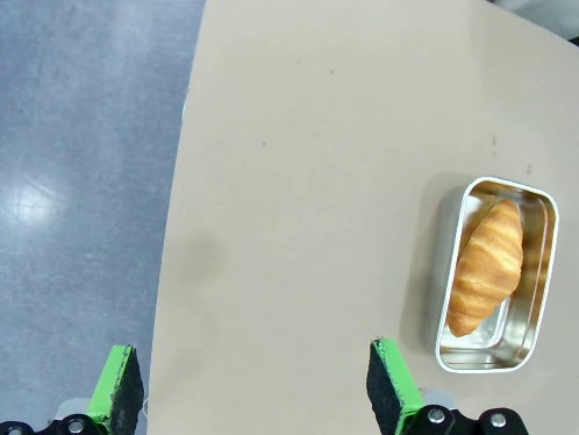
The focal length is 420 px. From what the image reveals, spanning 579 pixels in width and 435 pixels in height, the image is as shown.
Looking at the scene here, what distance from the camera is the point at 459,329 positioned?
38.8cm

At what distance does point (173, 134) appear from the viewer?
1.214 metres

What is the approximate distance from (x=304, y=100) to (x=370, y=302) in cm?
20.3

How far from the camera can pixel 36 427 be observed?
114.7 cm

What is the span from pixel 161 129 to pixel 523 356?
3.666 feet

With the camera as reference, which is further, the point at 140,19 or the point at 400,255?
the point at 140,19

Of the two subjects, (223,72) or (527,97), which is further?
(527,97)

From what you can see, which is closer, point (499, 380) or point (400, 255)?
point (400, 255)

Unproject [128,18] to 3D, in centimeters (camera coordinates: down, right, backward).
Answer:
(-64.5, -50.5, -118.1)

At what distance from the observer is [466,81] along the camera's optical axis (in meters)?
0.409

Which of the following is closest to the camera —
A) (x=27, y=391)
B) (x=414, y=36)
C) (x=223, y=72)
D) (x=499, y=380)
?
(x=223, y=72)

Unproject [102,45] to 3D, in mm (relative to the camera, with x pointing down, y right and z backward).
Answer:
(-550, -581, -1171)

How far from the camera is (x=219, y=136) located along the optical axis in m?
0.371

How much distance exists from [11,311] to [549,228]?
142.0 cm

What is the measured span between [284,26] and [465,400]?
44.4 centimetres

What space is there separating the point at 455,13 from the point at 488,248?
10.08 inches

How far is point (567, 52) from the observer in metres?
0.433

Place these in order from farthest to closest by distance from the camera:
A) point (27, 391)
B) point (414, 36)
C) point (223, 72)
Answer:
point (27, 391) → point (414, 36) → point (223, 72)

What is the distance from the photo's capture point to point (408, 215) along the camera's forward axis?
1.322ft

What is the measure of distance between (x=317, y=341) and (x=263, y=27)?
1.001 feet

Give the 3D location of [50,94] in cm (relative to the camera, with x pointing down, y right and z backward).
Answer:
(-39.8, -74.6, -114.7)

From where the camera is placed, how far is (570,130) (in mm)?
434

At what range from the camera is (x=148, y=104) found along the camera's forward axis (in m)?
1.200
